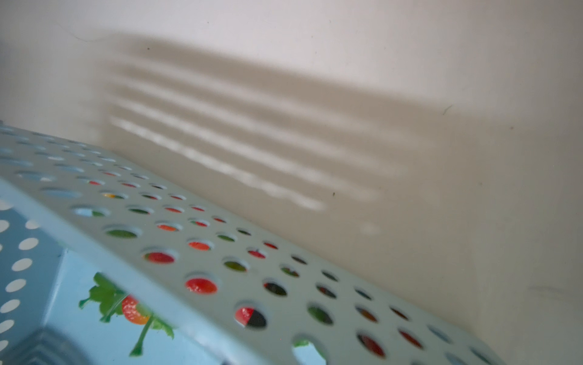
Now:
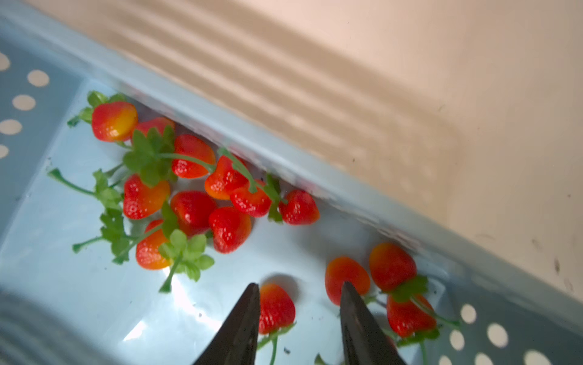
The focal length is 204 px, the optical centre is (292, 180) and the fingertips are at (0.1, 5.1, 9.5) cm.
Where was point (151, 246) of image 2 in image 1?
[132, 304]
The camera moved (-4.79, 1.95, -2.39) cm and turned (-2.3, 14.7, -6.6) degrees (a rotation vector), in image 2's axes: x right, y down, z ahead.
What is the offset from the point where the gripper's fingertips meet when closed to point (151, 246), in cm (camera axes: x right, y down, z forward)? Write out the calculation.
In image 1: (132, 304)
Lens distortion: small
Without the rotation = (132, 304) rotated by (2.3, -14.7, 6.6) degrees = (11, 301)
Disparity in x = 11 - 151 = -140 px
Pixels from centre = 11 - 292 = -281 px
Depth = (focal length · move right - pixels from centre · move ahead) / disparity = (204 · (-4.79) - (-281) · (-2.39)) / (-140) = (-977.16 - 671.59) / (-140) = -1648.75 / (-140) = 11.8 cm
Right of the camera ≈ -8.1 cm
Down from the camera ≈ 3.6 cm
Offset = (right, down, depth) - fingertips = (-8.1, 3.6, 11.8) - (0.1, 5.1, 9.5) = (-8.2, -1.5, 2.3) cm
Would closing now pinch that exact spot? no
